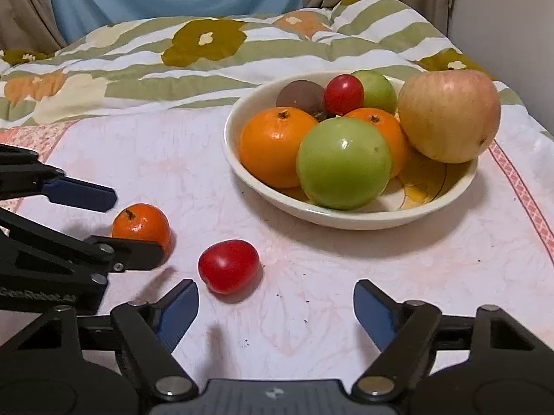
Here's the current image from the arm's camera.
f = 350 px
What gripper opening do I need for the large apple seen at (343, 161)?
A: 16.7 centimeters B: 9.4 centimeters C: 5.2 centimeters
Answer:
C: 5.2 centimeters
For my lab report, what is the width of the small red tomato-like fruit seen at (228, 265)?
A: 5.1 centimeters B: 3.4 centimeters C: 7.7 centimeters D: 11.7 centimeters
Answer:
B: 3.4 centimeters
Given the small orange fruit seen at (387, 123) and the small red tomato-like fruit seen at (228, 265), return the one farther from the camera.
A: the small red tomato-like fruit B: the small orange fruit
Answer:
B: the small orange fruit
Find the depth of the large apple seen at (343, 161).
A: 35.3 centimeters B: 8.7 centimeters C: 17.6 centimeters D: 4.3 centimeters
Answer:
C: 17.6 centimeters
